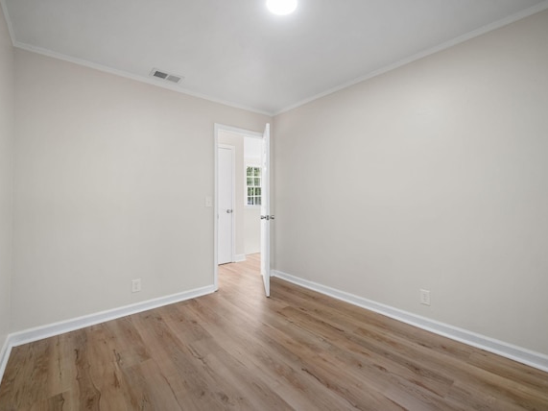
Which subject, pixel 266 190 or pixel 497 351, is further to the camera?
pixel 266 190

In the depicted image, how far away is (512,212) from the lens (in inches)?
74.9

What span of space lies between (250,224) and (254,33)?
167 inches

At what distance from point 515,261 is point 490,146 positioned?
90 centimetres

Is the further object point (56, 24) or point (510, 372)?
point (56, 24)

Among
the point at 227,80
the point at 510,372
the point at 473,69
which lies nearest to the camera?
the point at 510,372

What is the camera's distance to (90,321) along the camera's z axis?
2602mm

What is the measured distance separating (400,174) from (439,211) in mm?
501

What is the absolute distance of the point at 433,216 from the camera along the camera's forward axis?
2328 millimetres

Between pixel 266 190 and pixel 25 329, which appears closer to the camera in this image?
pixel 25 329

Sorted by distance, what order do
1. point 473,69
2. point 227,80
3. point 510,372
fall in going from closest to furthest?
point 510,372 < point 473,69 < point 227,80

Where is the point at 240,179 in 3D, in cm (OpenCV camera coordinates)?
(-63, -51, 508)

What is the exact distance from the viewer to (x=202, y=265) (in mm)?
3395

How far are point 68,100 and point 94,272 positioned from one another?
5.37 ft

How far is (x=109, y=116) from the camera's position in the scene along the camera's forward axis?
8.98ft

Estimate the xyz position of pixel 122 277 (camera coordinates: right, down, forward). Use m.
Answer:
(-1.57, 0.74, 2.81)

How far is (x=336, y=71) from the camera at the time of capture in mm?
2760

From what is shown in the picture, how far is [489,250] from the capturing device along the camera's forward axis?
6.60ft

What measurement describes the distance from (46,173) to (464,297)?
12.4 feet

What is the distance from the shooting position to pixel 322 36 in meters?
2.17

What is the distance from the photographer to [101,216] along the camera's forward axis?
2.68 m

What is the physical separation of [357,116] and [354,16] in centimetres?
115

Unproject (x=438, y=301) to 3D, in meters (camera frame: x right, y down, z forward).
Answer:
(1.48, 0.86, 2.30)
